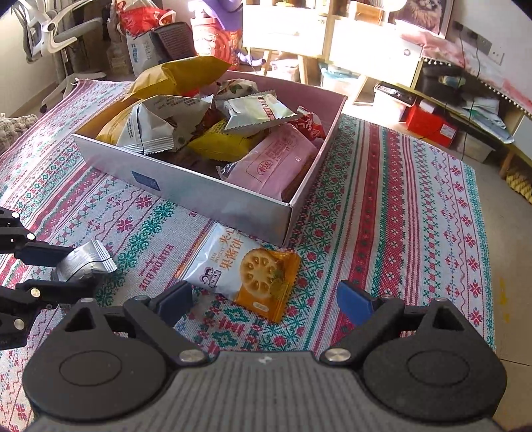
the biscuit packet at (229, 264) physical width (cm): 4.2
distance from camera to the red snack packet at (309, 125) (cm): 23.3
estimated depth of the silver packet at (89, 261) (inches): 5.6
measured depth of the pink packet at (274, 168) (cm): 16.8
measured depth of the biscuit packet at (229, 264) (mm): 156
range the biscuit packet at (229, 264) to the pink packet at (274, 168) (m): 0.071
